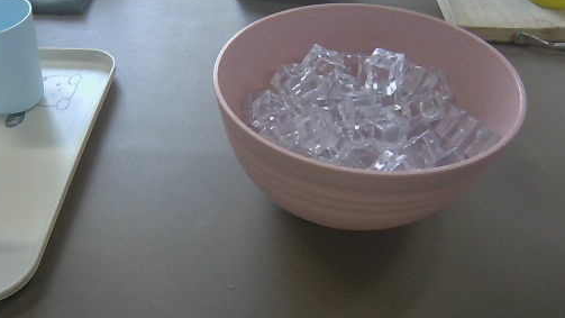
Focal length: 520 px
The width across the bowl located at (326, 193) works out to 193 millimeters.
For the bowl located at (326, 193) versus the ice located at (376, 111), the deeper object is the ice.
